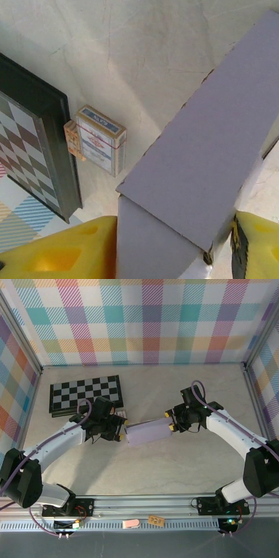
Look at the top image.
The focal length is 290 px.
Q1. What's the approach distance from the fingertips to the checkerboard at 11,127 in metres? Just the number.
A1. 0.284

Q2. Where does the checkerboard at 11,127 sit laterally compared with the fingertips in metres?
A2. left 0.226

